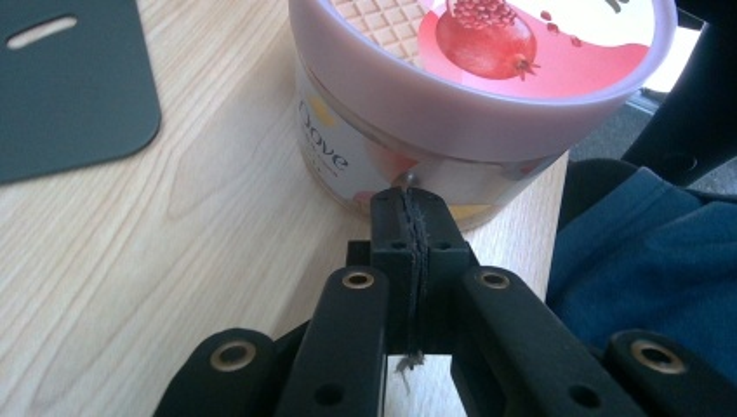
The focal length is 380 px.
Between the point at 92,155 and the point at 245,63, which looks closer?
the point at 92,155

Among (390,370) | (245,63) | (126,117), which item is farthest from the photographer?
(245,63)

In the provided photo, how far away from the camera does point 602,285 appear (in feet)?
0.558

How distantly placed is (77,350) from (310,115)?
0.092m

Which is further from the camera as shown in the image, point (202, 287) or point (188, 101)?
point (188, 101)

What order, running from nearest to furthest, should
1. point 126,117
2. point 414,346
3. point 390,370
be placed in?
point 414,346 → point 390,370 → point 126,117

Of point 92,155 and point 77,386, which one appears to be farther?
point 92,155

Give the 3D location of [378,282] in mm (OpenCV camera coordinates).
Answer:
(2, 14, 71)

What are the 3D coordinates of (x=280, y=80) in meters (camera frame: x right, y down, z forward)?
(-0.036, -0.053, 0.156)

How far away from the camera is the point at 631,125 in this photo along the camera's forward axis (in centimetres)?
93.2

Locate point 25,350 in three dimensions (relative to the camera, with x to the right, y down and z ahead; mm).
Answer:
(-93, 38, 102)

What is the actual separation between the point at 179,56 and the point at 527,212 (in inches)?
6.01

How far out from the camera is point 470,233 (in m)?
0.137

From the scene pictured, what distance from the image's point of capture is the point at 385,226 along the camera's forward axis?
85 millimetres

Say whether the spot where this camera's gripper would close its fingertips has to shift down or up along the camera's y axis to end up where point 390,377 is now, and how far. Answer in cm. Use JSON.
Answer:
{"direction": "down", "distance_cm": 4.3}

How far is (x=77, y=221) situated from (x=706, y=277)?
0.232 metres

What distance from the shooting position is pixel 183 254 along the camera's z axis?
119mm

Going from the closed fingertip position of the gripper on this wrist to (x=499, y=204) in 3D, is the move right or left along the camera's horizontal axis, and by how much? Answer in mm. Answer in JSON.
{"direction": "right", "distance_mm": 28}

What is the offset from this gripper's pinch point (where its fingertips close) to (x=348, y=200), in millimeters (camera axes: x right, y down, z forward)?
(-16, -10, 16)

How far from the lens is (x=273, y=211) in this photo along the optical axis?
5.13 inches

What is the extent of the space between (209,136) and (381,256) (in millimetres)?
95

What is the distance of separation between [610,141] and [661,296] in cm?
89.9

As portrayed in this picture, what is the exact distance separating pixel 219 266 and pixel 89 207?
4.7cm

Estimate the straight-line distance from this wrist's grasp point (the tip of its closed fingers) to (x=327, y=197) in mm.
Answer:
35

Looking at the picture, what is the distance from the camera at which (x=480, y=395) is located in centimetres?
6.8

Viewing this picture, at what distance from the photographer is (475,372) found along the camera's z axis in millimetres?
71

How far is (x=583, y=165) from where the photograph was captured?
0.705 feet
